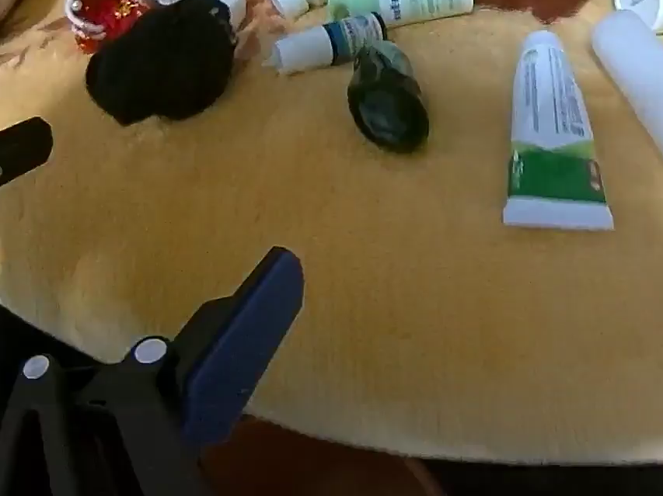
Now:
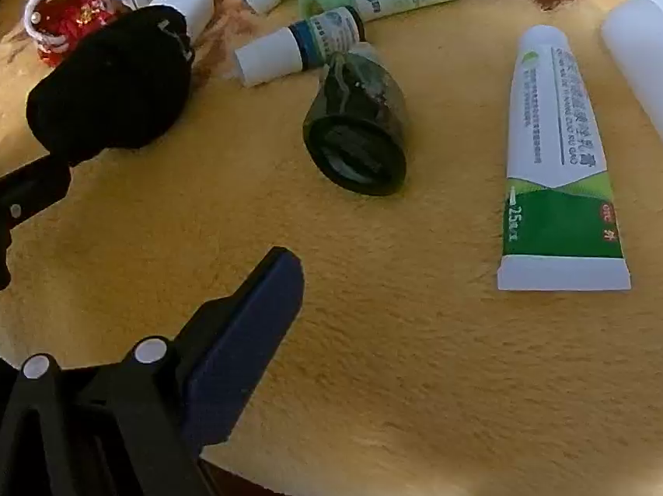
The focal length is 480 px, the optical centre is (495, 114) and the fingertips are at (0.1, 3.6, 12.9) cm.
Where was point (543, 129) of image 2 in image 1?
[541, 108]
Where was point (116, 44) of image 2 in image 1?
[172, 25]
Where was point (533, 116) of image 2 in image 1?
[532, 98]
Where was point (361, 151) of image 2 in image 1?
[395, 108]
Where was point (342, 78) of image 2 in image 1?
[376, 58]
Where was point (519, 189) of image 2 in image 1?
[521, 149]
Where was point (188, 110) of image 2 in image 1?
[229, 91]
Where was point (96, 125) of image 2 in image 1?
[145, 98]
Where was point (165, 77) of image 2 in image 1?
[217, 56]
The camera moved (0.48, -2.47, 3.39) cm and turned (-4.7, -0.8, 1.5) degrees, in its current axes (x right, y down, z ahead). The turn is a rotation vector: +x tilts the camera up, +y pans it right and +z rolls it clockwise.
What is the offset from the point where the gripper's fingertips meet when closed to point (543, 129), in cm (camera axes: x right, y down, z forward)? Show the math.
In image 1: (541, 108)
Lens distortion: small
Corrected for the turn = (541, 108) rotated by (4.7, 0.8, -1.5) degrees = (547, 67)
Disparity in y = 67 - 129 = -62 px
Pixels from centre = 67 - 114 = -47 px
Depth = (focal length × move down - pixels from centre × move ahead) / disparity = (480 × (-2.47) - (-47) × 3.39) / (-62) = (-1185.6 - (-159.33)) / (-62) = -1026.27 / (-62) = 16.6 cm
Right of the camera = (x - centre x) × depth / focal length = (543 - 495) × 16.6 / 480 = 1.7 cm
Down from the camera = (y - centre y) × depth / focal length = (129 - 114) × 16.6 / 480 = 0.5 cm
From the fingertips = (right, down, depth) - fingertips = (1.7, 0.5, 16.6) - (0.1, 3.6, 12.9) = (1.6, -3.1, 3.7) cm
Would closing now pinch that exact spot? no
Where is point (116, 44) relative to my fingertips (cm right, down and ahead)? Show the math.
In image 1: (172, 25)
Lens distortion: too large to triangulate
Estimated depth ≈ 14.3 cm
Right of the camera ≈ -14.9 cm
Down from the camera ≈ -2.7 cm
From the fingertips = (right, down, depth) - fingertips = (-14.9, -2.7, 14.3) - (0.1, 3.6, 12.9) = (-15.0, -6.3, 1.4) cm
Would closing now pinch that exact spot? no
